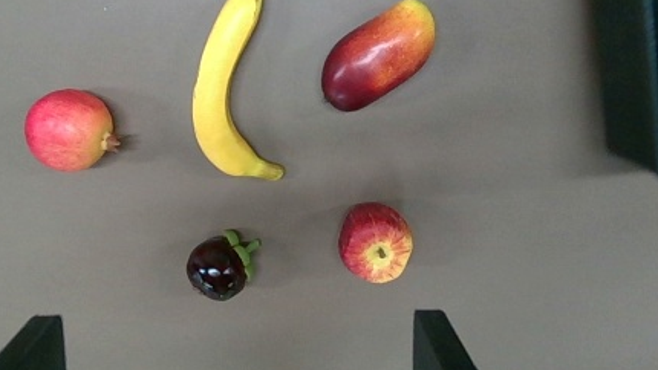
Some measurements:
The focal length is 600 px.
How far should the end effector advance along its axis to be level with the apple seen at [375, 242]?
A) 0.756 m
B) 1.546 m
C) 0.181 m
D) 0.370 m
D)
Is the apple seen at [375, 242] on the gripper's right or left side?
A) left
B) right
B)
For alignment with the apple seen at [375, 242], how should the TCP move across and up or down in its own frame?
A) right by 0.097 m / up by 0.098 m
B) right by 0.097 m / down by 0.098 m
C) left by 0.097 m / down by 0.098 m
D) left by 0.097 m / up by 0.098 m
B)
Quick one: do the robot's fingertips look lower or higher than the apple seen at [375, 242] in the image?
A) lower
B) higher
A)
